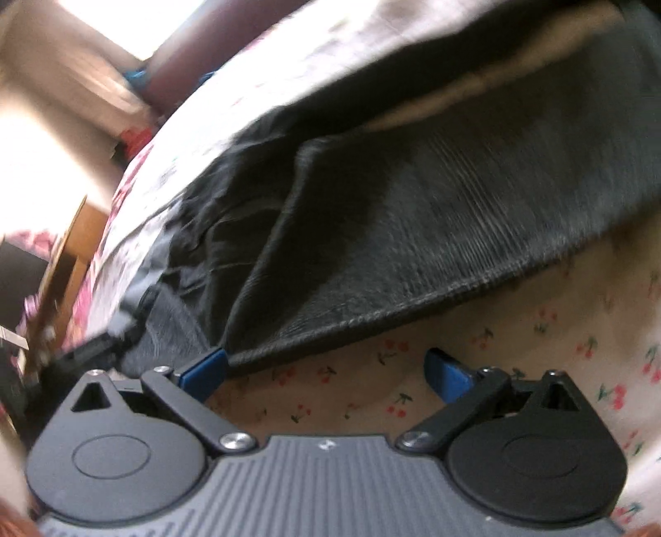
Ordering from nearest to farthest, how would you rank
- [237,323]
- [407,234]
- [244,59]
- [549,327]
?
1. [549,327]
2. [407,234]
3. [237,323]
4. [244,59]

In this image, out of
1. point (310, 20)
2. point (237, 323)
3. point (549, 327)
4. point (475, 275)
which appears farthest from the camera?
point (310, 20)

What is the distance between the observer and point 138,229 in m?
0.541

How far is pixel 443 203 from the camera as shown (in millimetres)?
172

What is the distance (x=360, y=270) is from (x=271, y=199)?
4.52 inches

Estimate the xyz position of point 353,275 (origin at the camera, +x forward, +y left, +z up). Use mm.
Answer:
(193, -17, 2)

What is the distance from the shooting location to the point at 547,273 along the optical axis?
0.125 m

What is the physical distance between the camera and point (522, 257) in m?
0.130

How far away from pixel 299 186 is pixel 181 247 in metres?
0.216

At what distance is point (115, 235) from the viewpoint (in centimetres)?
63.0

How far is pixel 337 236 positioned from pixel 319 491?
183mm

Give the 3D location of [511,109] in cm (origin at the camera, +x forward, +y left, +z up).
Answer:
(16.5, -13.1, 11.9)

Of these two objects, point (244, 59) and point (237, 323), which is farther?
point (244, 59)

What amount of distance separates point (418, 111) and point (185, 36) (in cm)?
226.6

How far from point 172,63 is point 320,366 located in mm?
2423

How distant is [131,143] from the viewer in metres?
1.957

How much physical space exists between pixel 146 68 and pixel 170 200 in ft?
7.013

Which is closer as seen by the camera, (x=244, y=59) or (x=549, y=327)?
(x=549, y=327)

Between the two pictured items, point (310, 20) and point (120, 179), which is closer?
point (310, 20)

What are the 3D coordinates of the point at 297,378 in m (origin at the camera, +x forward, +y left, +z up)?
(0.193, 0.018, -0.066)

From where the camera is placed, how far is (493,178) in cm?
15.8

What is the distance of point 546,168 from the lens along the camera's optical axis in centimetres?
13.8

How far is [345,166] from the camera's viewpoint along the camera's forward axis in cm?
21.8
